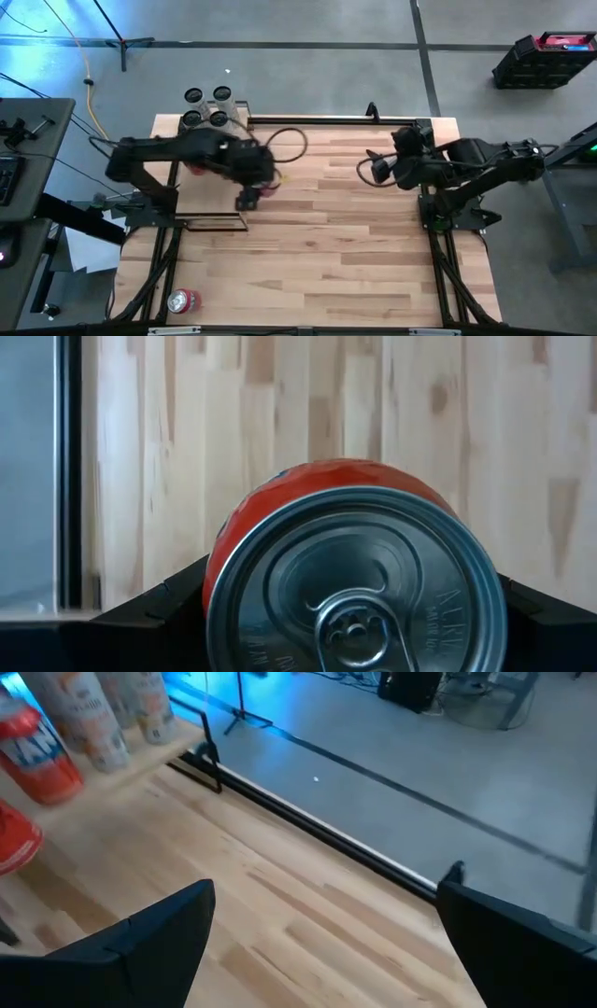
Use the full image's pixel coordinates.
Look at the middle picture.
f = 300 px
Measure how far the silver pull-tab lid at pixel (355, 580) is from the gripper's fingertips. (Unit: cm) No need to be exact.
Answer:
About 4 centimetres from the silver pull-tab lid at pixel (355, 580).
